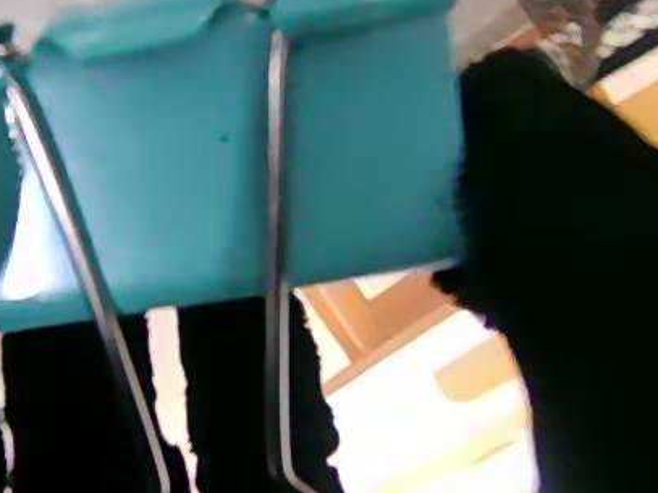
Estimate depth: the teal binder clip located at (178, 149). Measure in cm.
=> It's about 7.7 centimeters away.
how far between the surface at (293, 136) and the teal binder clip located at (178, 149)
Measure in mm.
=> It comes to 10 millimeters.
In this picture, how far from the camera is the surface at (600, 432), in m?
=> Roughly 0.072 meters.
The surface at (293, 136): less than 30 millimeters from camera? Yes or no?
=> no
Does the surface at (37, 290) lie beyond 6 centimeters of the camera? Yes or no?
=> yes
